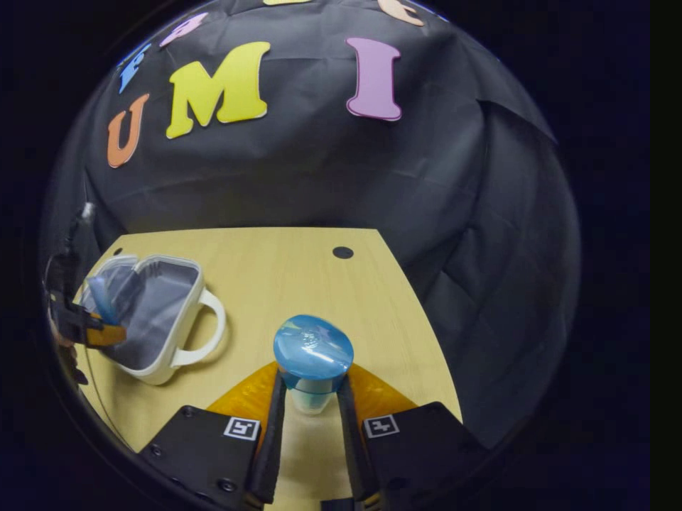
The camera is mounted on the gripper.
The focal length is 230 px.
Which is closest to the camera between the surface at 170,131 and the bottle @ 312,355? the bottle @ 312,355
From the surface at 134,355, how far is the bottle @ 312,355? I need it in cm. approximately 45.4 cm
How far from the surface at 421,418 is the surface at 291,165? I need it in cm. approximately 67.7 cm
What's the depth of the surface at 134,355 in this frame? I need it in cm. approximately 27.3 cm
